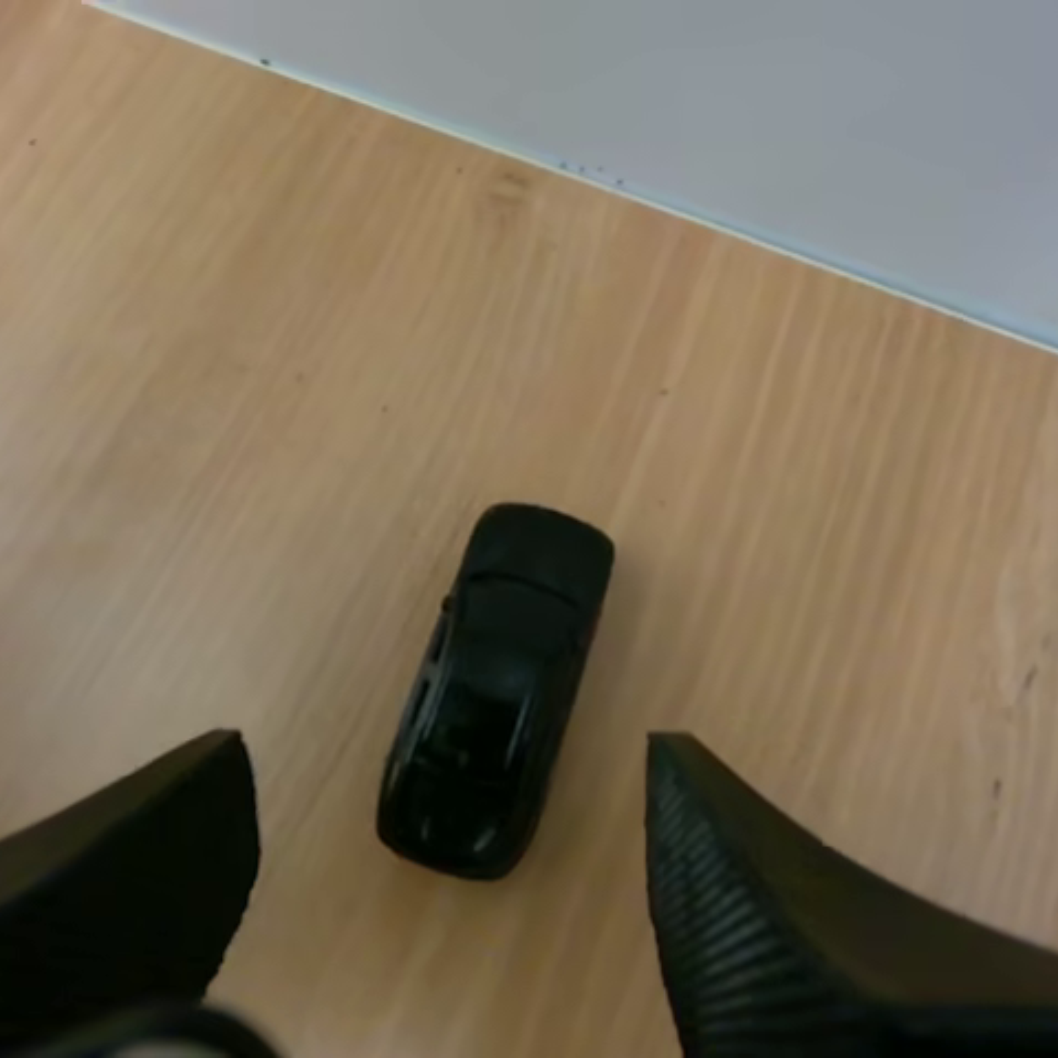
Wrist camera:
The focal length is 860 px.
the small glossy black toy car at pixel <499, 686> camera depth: 6 in
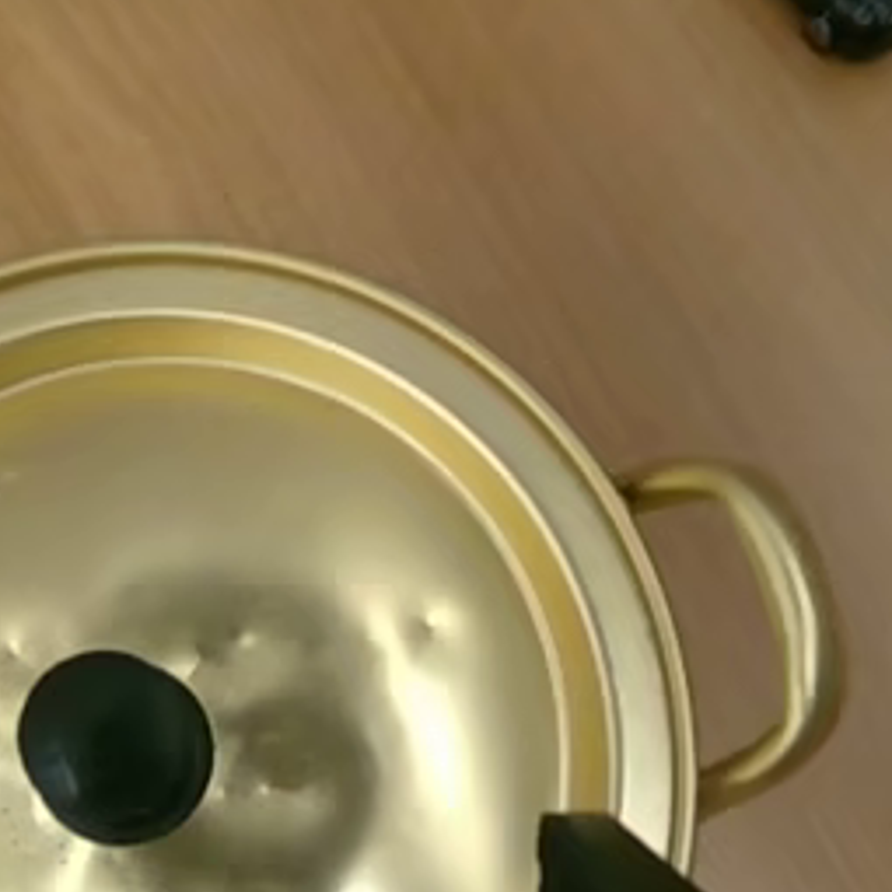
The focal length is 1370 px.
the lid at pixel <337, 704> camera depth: 8 in
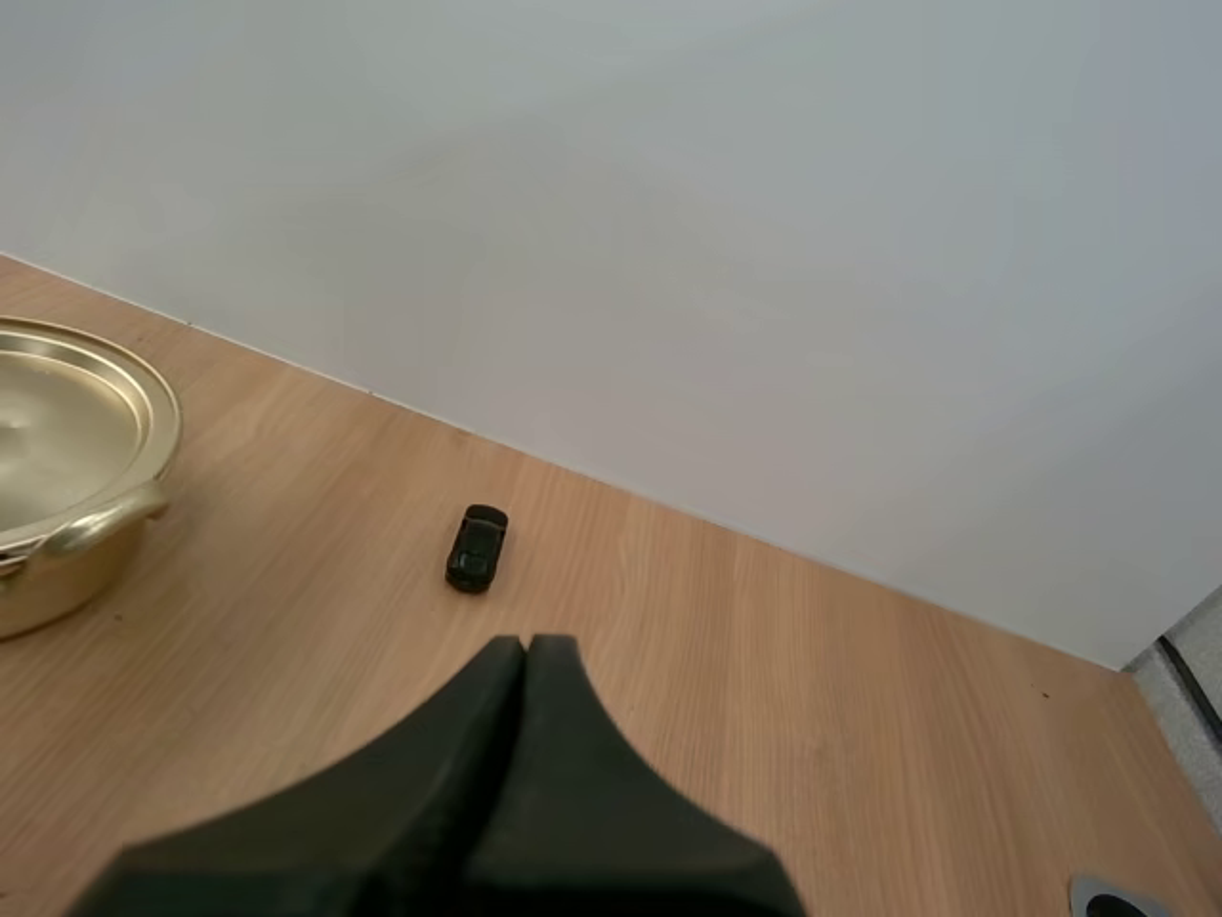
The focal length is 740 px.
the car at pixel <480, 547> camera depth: 17 in
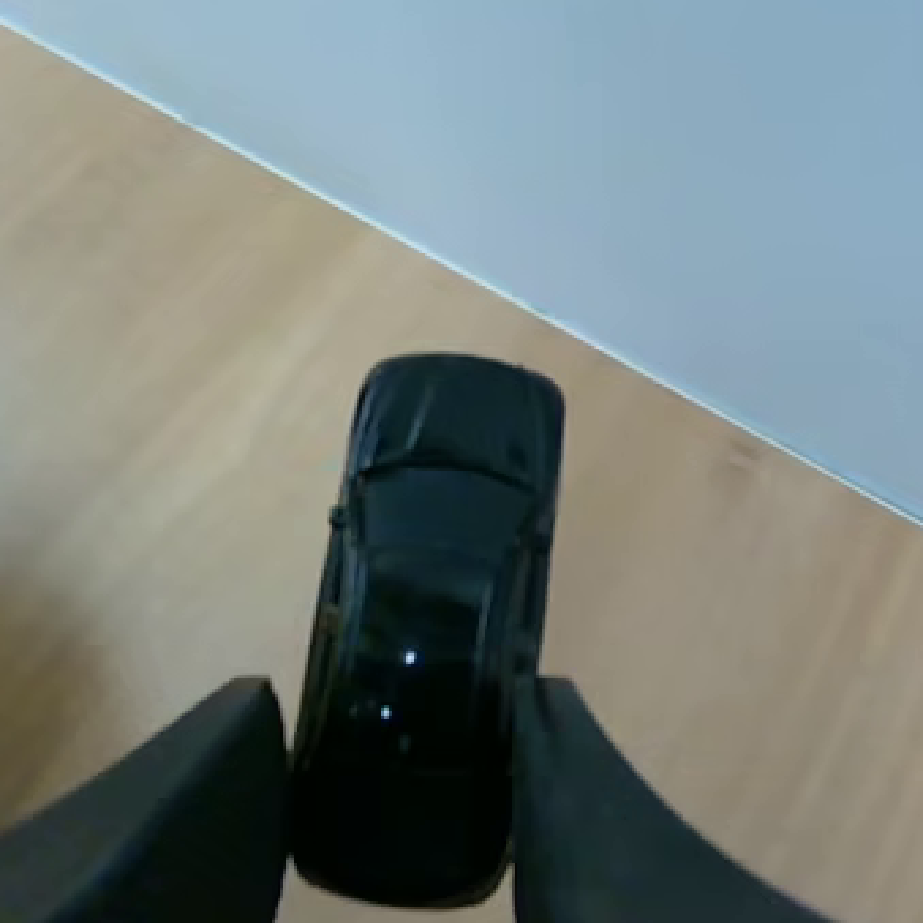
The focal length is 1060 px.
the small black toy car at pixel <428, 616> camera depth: 5 in
